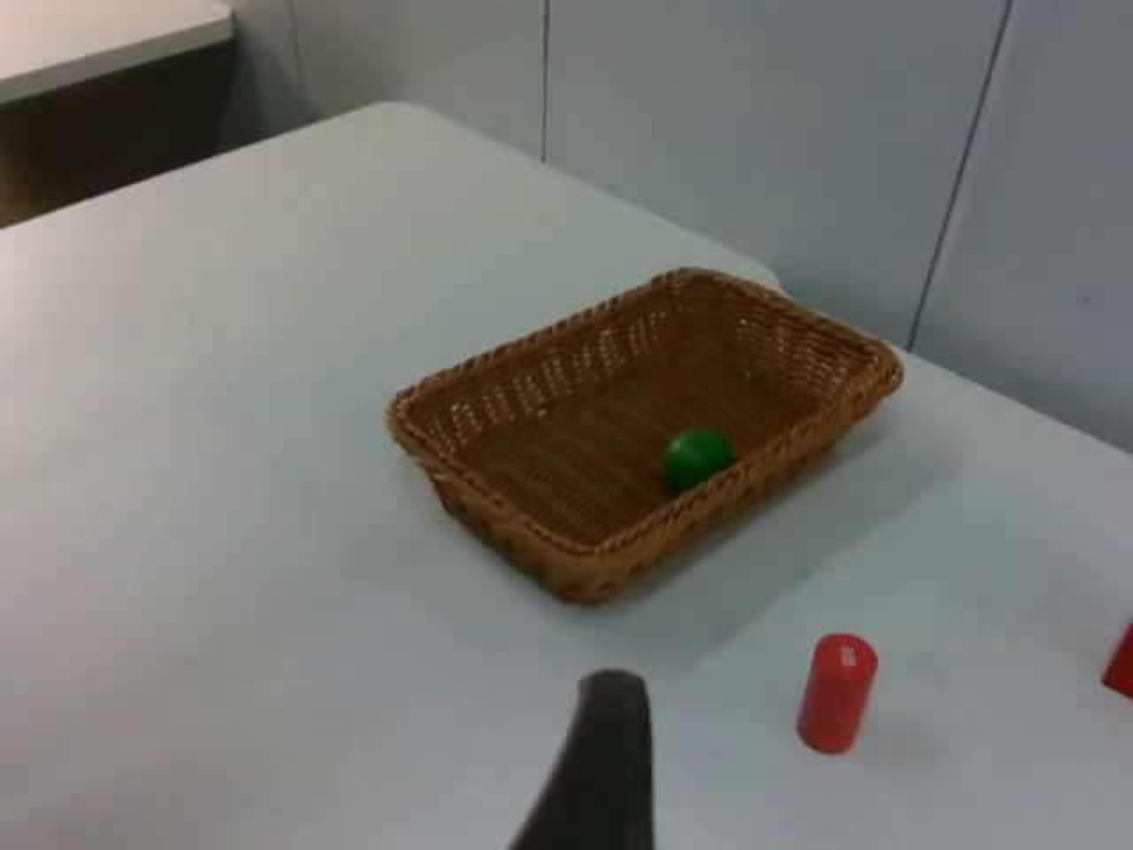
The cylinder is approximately 0.028m in width.
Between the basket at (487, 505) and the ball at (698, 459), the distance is 0.136m.
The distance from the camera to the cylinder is 0.512m.
